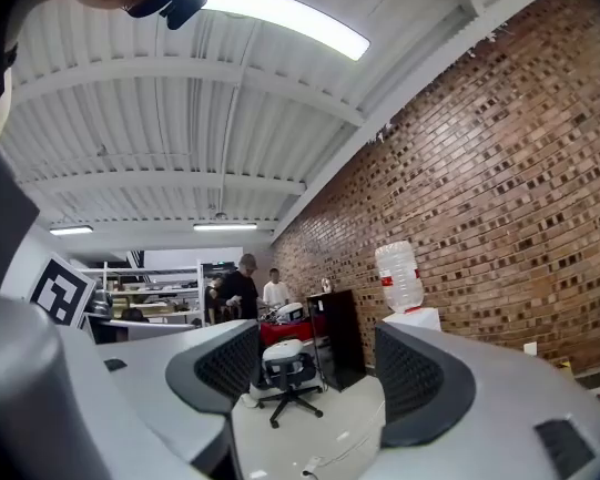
Measured in 3D, the distance from the bottle at <399, 277> to point <267, 194> is 2.78m.
Of point <234, 170> and the bottle at <399, 277>, the camera is closer to the bottle at <399, 277>.
Between point <451, 242> and point <389, 243>, the one more in the foreground is point <451, 242>.
The estimated distance from point <178, 243> to point <389, 243> is 4.17m.
From where the picture was taken, point <267, 194> is about 3.13m away.
The camera sees point <278, 196> at a depth of 3.27m.
The range from the camera to point <239, 204> is 3.30m.
The z-distance from the camera to point <178, 243> is 3.46m.
